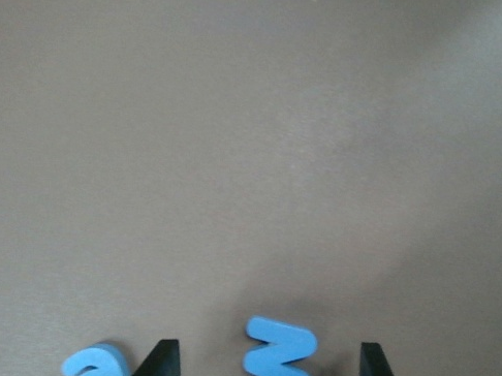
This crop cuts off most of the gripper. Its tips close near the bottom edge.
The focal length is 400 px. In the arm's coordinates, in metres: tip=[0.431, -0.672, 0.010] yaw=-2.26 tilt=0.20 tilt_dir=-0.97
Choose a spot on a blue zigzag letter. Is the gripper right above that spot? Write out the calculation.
Blue zigzag letter: at (279, 363)
Going straight down, the gripper lands at: (269, 362)
Gap right in the image ~ 0.004 m
Gap up in the image ~ 0.000 m
Image right, in the arm's axes = (cos(yaw), sin(yaw)) = (cos(-2.26), sin(-2.26)) = (-0.636, -0.772)
Image up, in the arm's axes = (-sin(yaw), cos(yaw)) = (0.772, -0.636)
Move = gap right * image right + gap up * image up = 0.004 * (-0.636, -0.772) + 0.000 * (0.772, -0.636) = (-0.003, -0.003) m
Goal = tip + move = (0.431, -0.672) + (-0.003, -0.003) = (0.428, -0.675) m
Length of the move = sqrt((-0.003)**2 + (-0.003)**2) = 0.004 m
Lined up (within 0.02 m)? 0.004 < 0.02, so yes
